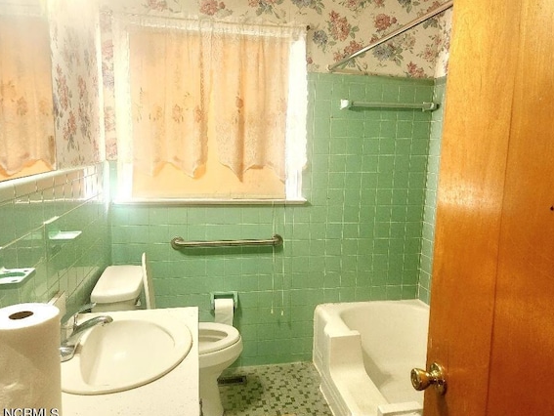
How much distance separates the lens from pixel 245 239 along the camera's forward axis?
2.29 meters

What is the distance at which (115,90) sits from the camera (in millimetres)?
2053

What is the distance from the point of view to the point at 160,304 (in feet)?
7.47

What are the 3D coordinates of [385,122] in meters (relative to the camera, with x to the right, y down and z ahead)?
(0.68, -0.54, 2.36)

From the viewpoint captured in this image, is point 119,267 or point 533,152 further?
point 119,267

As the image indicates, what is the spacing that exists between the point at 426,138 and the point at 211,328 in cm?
177

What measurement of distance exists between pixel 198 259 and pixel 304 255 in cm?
66

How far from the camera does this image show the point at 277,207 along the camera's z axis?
7.59 feet

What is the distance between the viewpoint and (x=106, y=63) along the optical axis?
2021 mm

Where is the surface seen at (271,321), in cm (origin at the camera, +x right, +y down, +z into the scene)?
(-4, 73, 243)

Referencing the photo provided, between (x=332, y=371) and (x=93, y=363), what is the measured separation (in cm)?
132

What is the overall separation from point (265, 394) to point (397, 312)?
97 cm

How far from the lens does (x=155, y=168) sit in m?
2.11

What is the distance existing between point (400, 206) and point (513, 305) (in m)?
1.89

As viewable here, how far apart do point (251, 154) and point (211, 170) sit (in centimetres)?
26

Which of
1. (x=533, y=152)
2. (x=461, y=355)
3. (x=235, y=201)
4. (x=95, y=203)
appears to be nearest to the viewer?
(x=533, y=152)

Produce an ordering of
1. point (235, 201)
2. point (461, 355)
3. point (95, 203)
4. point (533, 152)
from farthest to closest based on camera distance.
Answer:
point (235, 201), point (95, 203), point (461, 355), point (533, 152)

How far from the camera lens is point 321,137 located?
2298 mm

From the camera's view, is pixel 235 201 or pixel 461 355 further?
pixel 235 201

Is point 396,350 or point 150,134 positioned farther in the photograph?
point 396,350

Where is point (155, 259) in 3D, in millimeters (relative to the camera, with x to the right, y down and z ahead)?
(-720, 304, 2228)

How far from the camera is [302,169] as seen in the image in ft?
7.54

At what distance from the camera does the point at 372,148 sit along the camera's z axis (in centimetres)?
237
